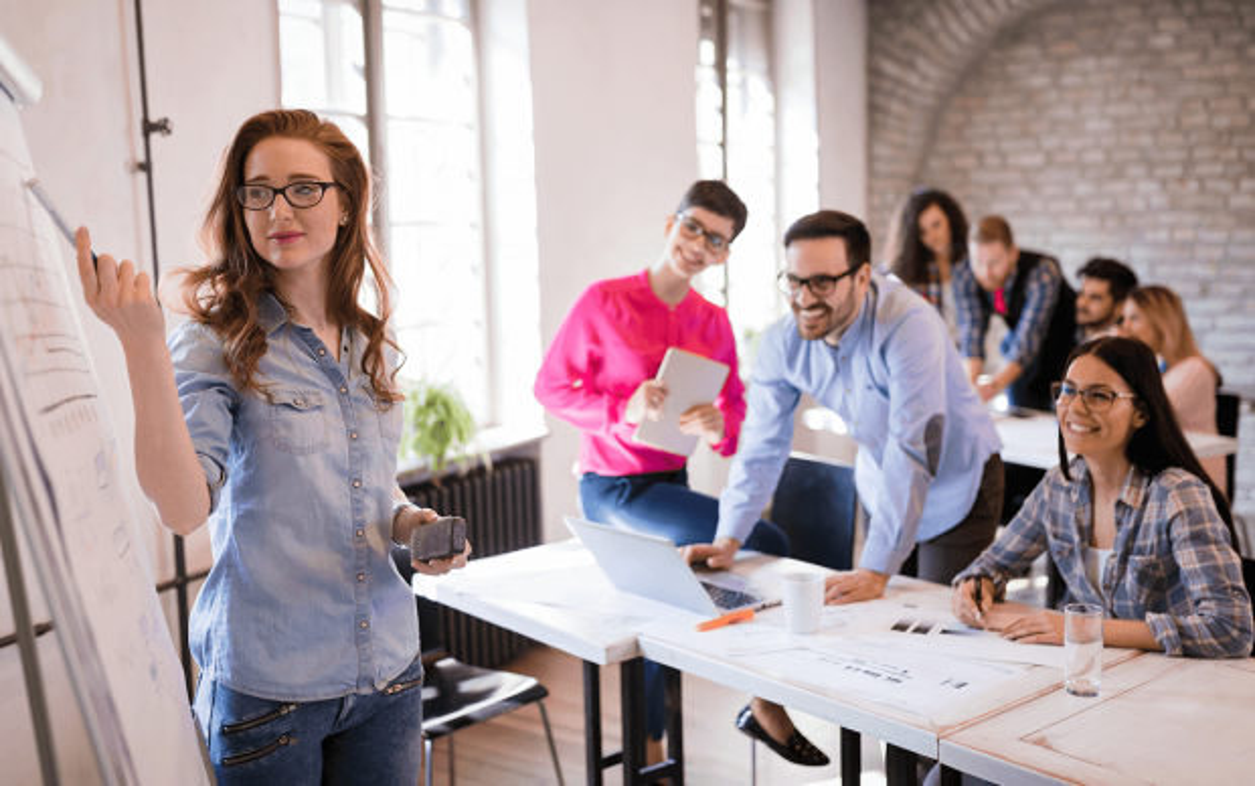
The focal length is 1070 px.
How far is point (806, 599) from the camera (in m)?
1.96
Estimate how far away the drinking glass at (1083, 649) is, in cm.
165.5
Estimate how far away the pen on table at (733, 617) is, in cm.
205.7
